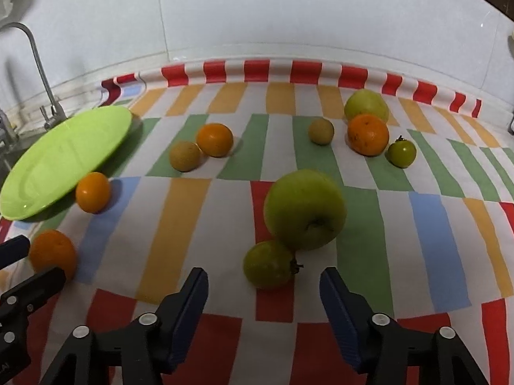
To fit around the green apple at (305,208), the fingers should spread 1.8 in.
In this image, the depth of the green apple at (305,208) is roughly 5.0 in.
The camera is separated from the lime-green plate by 9.8 in.
